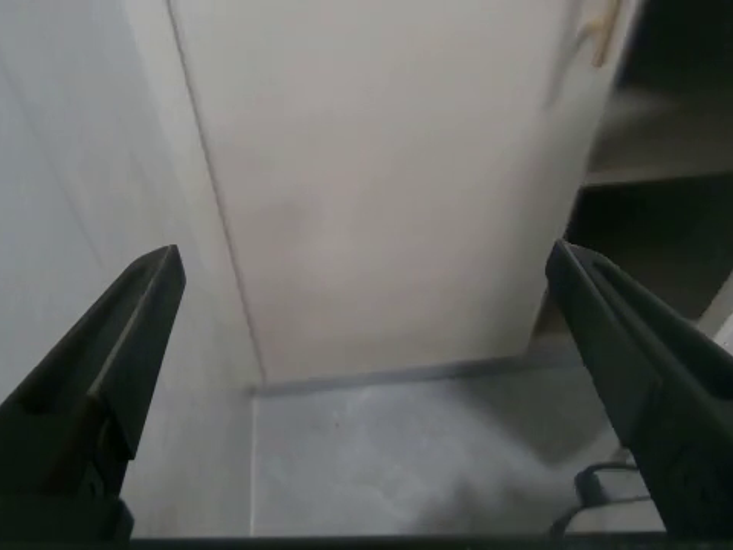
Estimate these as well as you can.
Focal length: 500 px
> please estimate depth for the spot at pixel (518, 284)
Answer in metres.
approximately 0.66 metres
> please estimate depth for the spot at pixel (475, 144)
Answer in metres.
approximately 0.50 metres
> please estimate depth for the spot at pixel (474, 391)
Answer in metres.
approximately 0.84 metres
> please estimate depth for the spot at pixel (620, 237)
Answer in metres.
approximately 0.65 metres
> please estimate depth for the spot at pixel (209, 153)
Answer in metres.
approximately 0.44 metres
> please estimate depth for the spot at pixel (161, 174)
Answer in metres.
approximately 0.40 metres
